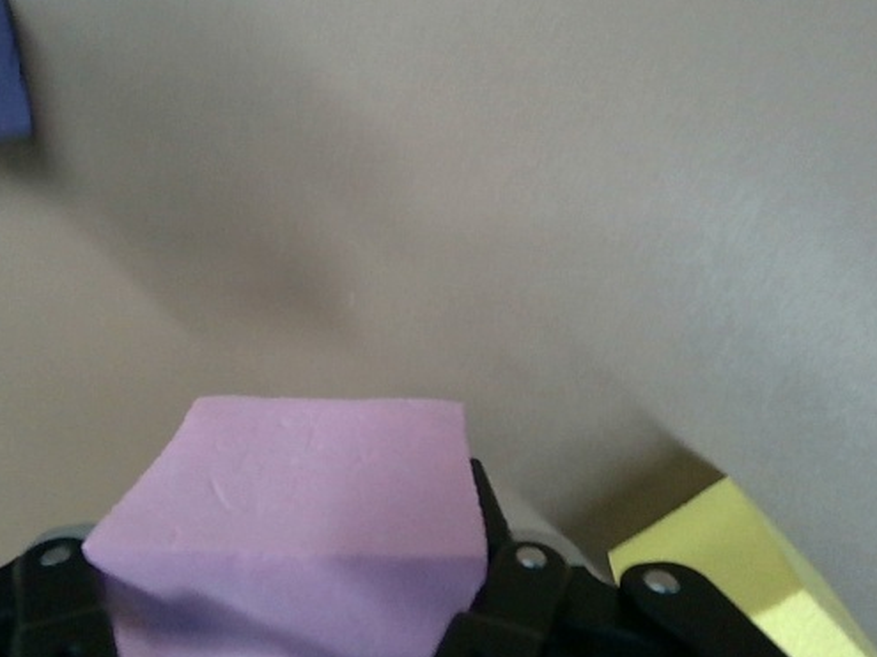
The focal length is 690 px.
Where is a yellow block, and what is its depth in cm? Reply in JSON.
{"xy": [720, 535], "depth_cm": 24.9}
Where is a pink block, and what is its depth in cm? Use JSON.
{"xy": [302, 533], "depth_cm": 11.4}
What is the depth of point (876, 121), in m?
0.231
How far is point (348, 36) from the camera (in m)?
0.252
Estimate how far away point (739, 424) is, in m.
0.264
